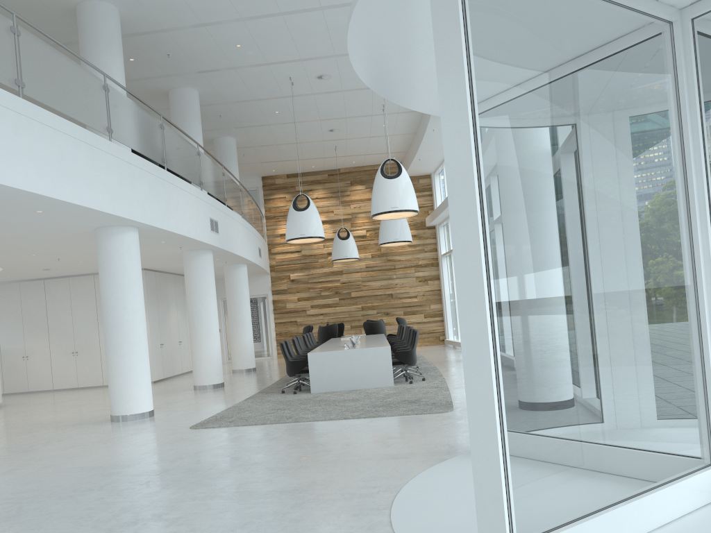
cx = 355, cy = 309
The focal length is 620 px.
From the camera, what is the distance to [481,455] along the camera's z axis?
274cm

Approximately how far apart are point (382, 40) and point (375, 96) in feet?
38.7

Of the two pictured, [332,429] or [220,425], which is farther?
[220,425]

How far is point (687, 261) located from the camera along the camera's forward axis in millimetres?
2161

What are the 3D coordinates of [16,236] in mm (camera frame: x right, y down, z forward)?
(-5467, -1174, 9924)

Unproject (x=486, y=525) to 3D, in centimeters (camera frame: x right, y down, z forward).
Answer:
(58, 97, 275)

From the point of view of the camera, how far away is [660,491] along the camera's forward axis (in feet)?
7.34

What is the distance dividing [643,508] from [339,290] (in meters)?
20.2

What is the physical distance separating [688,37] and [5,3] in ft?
35.2

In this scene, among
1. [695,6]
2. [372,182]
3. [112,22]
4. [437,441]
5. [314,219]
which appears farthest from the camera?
[372,182]

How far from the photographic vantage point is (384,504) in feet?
14.3

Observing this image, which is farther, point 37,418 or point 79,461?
point 37,418

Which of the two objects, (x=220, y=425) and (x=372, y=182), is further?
(x=372, y=182)

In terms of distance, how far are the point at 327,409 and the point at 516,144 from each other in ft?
22.6

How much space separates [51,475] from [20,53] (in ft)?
15.9

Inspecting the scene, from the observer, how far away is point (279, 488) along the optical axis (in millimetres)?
5016

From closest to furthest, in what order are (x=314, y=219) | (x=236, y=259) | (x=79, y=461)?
(x=79, y=461) < (x=314, y=219) < (x=236, y=259)

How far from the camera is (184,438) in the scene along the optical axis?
25.4 ft

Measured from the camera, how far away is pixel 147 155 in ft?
33.6

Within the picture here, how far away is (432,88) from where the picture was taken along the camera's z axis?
4.97 meters

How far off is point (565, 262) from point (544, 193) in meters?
0.29

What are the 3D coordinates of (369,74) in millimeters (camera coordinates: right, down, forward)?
(106, -1741, 4569)

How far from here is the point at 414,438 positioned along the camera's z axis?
6.52m
